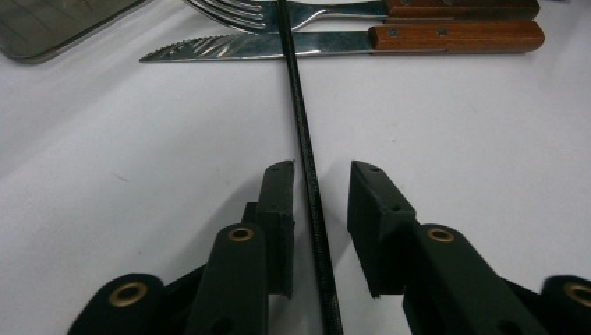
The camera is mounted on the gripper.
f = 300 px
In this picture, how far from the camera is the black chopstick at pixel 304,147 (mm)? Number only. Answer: 122
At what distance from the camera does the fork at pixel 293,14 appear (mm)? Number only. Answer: 152
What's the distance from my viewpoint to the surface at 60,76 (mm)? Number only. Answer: 124
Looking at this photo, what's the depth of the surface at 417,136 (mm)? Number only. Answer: 136
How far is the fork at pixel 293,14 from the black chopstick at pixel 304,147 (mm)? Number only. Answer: 75
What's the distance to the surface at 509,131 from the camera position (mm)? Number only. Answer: 145
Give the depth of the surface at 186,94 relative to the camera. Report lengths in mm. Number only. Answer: 129
